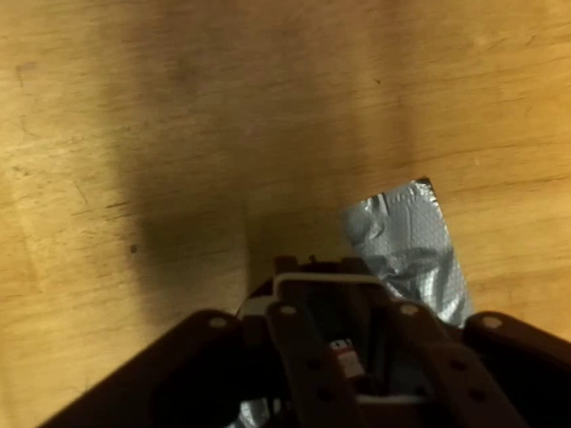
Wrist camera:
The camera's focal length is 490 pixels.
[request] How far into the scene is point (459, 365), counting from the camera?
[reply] 3.8 inches
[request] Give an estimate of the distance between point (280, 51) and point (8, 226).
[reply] 6.4 inches
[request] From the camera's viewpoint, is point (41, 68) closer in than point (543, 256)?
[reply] yes
